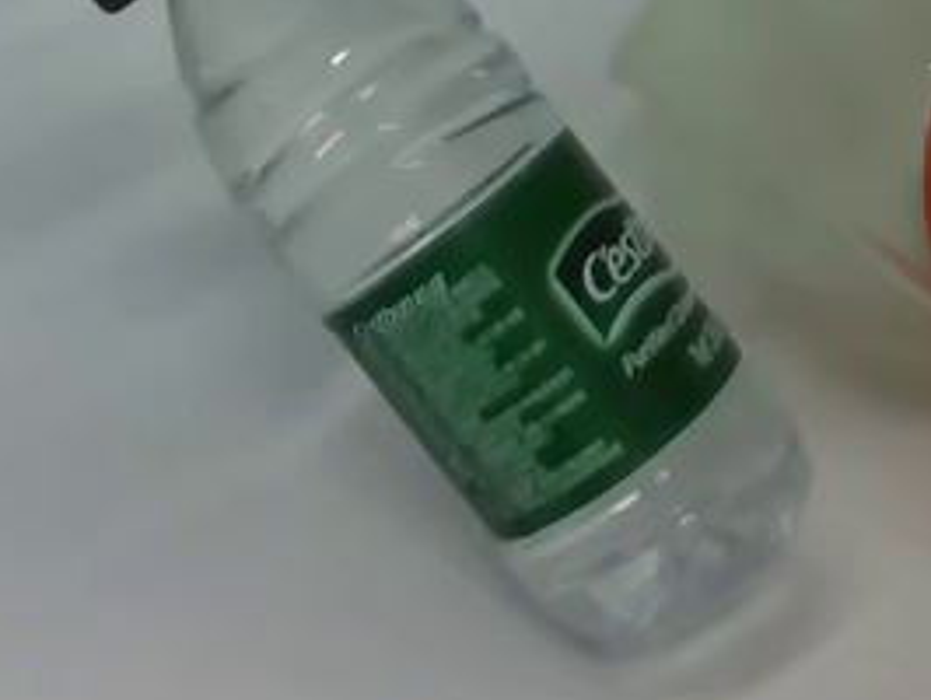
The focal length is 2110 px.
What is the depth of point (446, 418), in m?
0.383
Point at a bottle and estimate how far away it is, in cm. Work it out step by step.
Location: (456, 236)
Opposite edges: (316, 298), (558, 119)
Size in pixels = sqrt((558 - 316)^2 + (298 - 119)^2) = 301 px
True size ≈ 5.5 cm
Depth = focal length * true size / size in pixels = 2110 * 5.5 / 301 = 38.6 cm
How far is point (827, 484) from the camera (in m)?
0.437
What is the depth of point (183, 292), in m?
0.569
